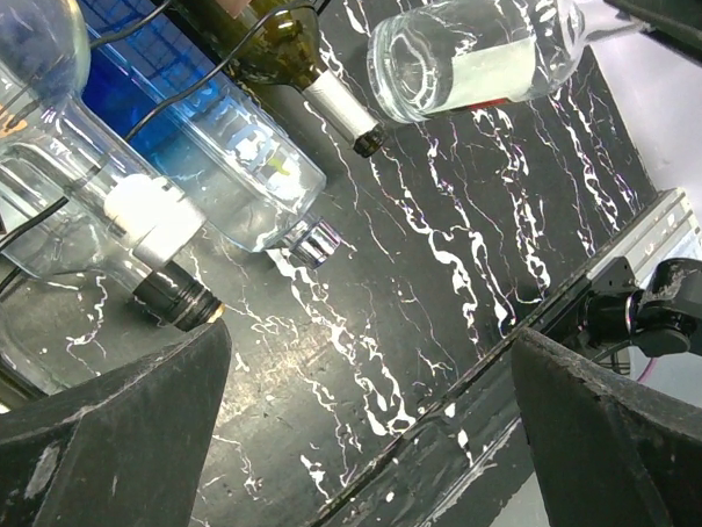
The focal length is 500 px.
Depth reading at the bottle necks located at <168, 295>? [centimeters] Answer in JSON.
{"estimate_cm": 29.6}

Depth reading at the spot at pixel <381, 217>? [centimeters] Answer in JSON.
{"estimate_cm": 45.2}

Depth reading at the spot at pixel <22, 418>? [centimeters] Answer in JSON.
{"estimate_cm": 7.9}

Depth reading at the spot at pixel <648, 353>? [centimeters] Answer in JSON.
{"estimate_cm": 48.6}

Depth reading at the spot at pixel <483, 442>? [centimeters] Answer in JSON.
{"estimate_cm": 47.3}

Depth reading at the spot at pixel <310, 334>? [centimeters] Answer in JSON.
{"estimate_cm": 40.4}

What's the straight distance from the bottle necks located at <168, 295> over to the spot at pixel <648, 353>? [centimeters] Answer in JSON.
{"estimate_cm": 45.3}

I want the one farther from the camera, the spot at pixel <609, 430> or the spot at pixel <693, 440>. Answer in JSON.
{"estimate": "spot at pixel <609, 430>"}

